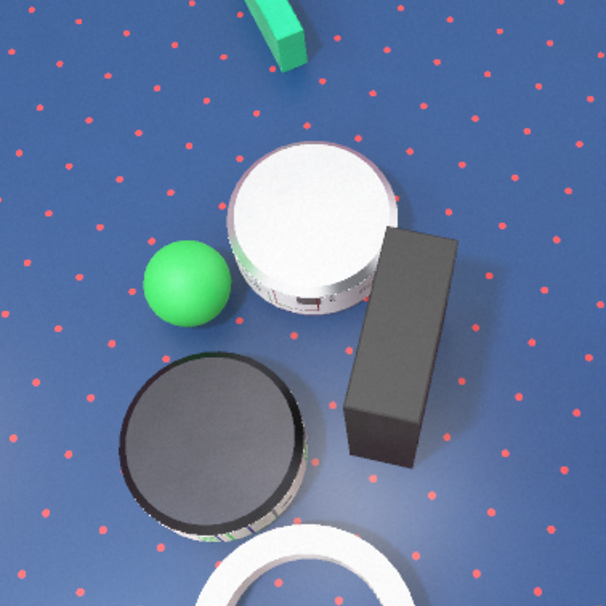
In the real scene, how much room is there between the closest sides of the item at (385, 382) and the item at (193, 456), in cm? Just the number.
2.0
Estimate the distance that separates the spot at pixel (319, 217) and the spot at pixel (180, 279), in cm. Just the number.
7.4
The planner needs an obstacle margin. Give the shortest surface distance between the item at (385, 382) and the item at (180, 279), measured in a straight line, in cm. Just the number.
7.5
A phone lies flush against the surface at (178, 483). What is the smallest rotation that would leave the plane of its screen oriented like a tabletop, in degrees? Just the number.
0
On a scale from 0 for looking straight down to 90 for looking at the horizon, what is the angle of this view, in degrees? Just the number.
19
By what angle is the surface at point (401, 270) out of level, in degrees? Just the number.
0
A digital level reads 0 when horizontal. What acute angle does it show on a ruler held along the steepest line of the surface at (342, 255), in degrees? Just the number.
0
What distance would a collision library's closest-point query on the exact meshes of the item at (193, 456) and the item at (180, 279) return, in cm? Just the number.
1.8
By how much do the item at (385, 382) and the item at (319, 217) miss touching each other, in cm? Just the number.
0.8
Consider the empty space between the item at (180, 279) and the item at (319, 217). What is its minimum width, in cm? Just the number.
0.5
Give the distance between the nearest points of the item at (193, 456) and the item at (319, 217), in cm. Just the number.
3.5
